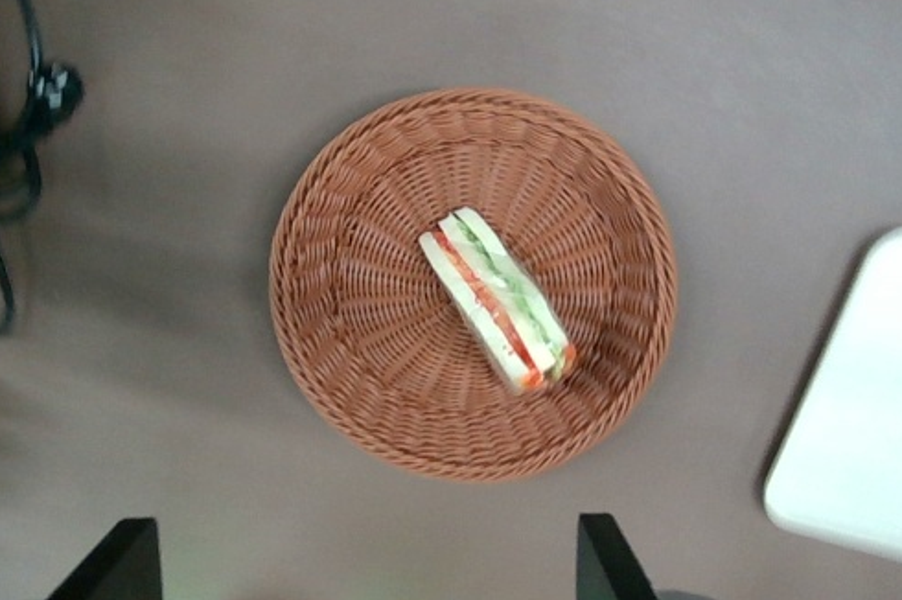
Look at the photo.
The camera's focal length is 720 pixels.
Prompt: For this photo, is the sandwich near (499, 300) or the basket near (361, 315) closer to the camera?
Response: sandwich

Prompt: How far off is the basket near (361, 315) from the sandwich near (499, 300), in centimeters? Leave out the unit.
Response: 13.7

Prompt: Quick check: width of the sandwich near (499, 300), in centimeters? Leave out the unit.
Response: 5.1

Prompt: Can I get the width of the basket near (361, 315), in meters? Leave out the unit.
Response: 0.292

